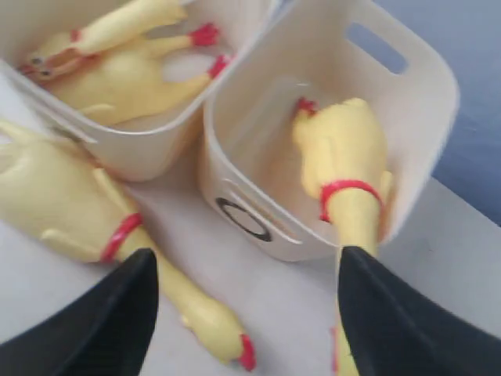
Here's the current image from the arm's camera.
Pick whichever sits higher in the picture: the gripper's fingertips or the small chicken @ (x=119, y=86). The small chicken @ (x=119, y=86) is higher in the picture.
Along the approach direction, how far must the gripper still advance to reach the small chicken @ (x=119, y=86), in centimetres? The small chicken @ (x=119, y=86): 27 cm.
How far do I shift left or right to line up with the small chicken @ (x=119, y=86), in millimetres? Close to 120 mm left.
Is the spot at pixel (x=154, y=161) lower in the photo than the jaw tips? No.
